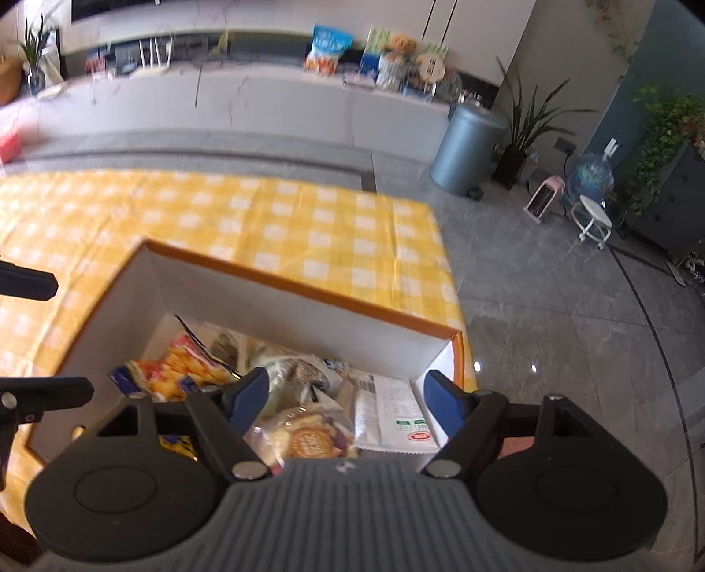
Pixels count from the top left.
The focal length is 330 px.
[request] Would you say point 140,294 is behind point 419,21, depth-wise, from the camera's view? Yes or no?
[reply] No
[request] how much further back is point 387,70 compared to point 205,193
I need it in cm.
[reply] Point 387,70 sits 77.6 centimetres further back.
[request] Now determine: point 595,322 or point 413,247, which is farther from the camera?
[reply] That's point 595,322.
[request] Depth estimate for point 519,250, please. I need it in cm.
[reply] Maybe 123.9 centimetres.
